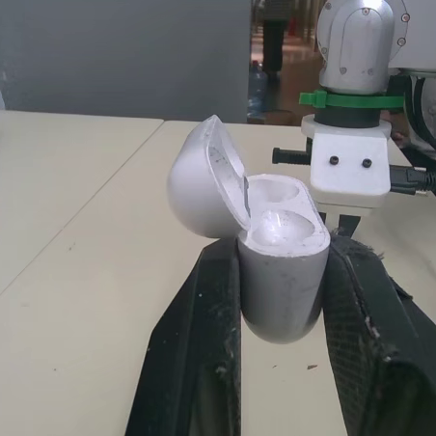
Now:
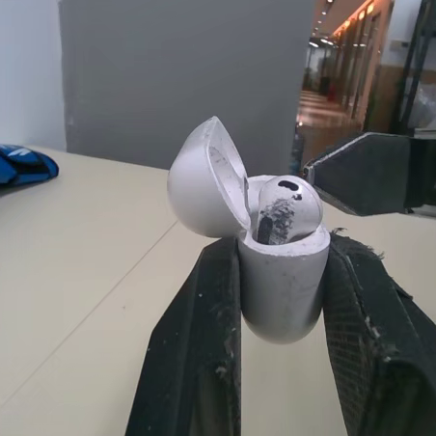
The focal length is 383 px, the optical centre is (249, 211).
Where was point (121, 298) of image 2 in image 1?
[68, 252]
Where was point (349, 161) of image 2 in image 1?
moved
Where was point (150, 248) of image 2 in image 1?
[99, 199]
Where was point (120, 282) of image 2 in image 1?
[67, 236]
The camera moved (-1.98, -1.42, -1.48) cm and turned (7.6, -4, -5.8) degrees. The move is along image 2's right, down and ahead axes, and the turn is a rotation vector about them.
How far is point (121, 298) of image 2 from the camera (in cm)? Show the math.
Match in image 1: (68, 252)
Lens distortion: small
Without the rotation = (68, 252) rotated by (-7.6, 4, 5.8) degrees = (91, 285)
Shift in x = 91 - 121 = -30 px
Pixels from centre = 91 - 249 = -158 px
Depth = (focal length × move right - pixels from centre × move ahead) / shift = (383 × (-1.98) - (-158) × (-1.48)) / (-30) = (-758.34 - 233.84) / (-30) = -992.18 / (-30) = 33.1 cm
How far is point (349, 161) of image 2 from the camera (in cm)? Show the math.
Match in image 1: it moved, so can't triangulate
Depth by eye ≈ 12.4 cm
